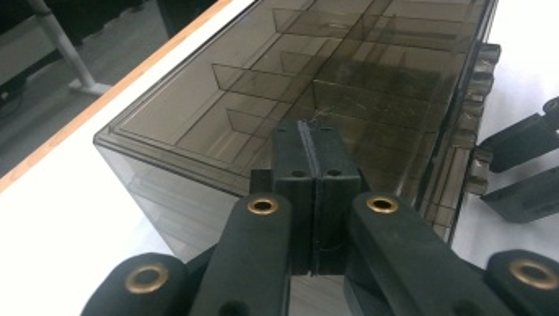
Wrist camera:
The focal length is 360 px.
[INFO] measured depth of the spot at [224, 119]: 8.3 in
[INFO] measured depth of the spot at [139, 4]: 89.8 in
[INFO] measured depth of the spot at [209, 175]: 4.8 in
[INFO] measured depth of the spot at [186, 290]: 2.3 in
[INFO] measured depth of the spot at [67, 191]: 11.1 in
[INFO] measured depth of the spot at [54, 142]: 14.1 in
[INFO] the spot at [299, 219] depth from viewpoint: 3.3 in
